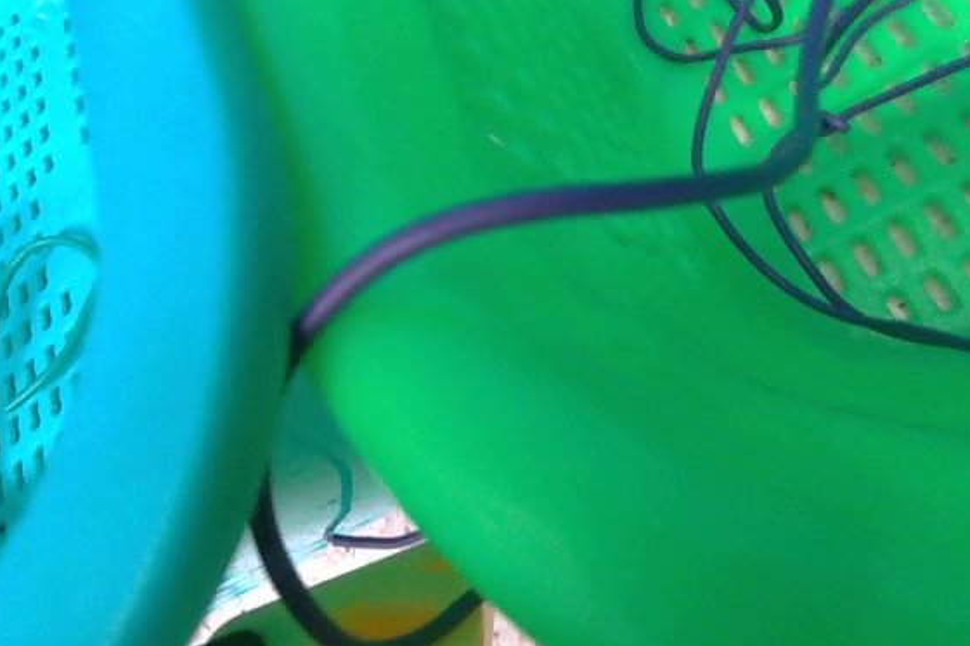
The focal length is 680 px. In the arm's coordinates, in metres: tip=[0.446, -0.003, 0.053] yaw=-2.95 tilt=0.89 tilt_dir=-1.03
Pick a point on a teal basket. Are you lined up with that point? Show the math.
Teal basket: at (109, 485)
Going straight down, the gripper lands at: (520, 561)
Offset right in the image ≈ 0.001 m
Offset up in the image ≈ 0.004 m
Image right, in the arm's axes = (cos(yaw), sin(yaw)) = (cos(-2.95), sin(-2.95)) = (-0.982, -0.190)
Image up, in the arm's axes = (-sin(yaw), cos(yaw)) = (0.190, -0.982)
Move = offset right × image right + offset up × image up = 0.001 × (-0.982, -0.190) + 0.004 × (0.190, -0.982) = (0.000, -0.004) m
Target = tip + move = (0.446, -0.003) + (0.000, -0.004) = (0.446, -0.007) m
Length of the move = √(0.000² + (-0.004)²) = 0.004 m
Lined up (within 0.02 m)? 0.004 < 0.02, so yes
